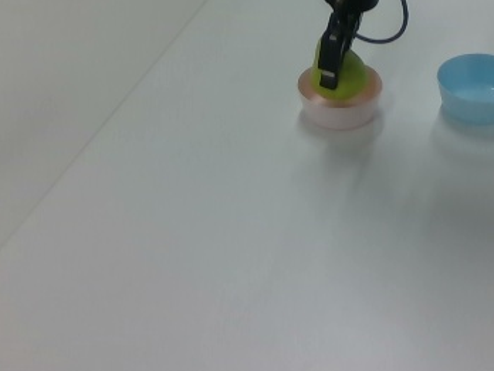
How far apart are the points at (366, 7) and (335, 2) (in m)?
0.039
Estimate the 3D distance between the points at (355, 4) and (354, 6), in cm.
0.2
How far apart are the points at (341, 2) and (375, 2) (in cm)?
4.5
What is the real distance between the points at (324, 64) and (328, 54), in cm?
2.4
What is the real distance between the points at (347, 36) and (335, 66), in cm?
4.7
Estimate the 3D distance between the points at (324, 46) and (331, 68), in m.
0.038
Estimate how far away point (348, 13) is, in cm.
105.9
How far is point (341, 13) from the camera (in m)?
1.061
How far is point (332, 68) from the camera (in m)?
1.084
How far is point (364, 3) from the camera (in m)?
1.052
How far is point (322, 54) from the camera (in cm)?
107.3
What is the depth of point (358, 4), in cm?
105.1
